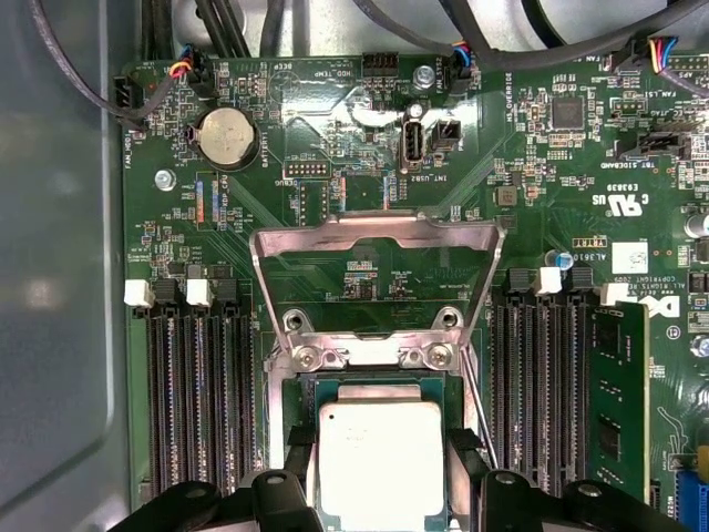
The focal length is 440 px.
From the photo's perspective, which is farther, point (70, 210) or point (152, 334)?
point (152, 334)

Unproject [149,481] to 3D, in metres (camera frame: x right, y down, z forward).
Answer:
(-0.076, 0.078, 0.161)

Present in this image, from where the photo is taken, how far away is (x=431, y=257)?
0.16m

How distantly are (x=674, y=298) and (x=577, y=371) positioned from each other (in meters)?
0.04

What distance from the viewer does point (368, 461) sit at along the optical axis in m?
0.15

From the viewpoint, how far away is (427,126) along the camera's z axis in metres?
0.16

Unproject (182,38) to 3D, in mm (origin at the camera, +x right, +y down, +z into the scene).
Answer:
(-69, -94, 175)

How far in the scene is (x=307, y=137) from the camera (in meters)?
0.16

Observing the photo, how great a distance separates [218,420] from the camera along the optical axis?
0.16m

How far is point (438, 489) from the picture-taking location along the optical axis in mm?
145

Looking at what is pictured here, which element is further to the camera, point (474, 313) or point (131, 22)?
point (131, 22)

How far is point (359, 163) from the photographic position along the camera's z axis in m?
0.16

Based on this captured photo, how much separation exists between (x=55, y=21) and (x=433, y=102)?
0.405 feet

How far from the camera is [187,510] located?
3.56 inches

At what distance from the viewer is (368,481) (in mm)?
146

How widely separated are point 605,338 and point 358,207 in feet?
0.31

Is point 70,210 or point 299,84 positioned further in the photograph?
point 299,84

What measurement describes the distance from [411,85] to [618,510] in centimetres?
14.0

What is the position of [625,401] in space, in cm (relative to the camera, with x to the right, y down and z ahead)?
(8.4, 4.0, 13.4)

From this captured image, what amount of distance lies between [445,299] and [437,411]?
3.9 cm

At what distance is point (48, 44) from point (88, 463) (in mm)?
127
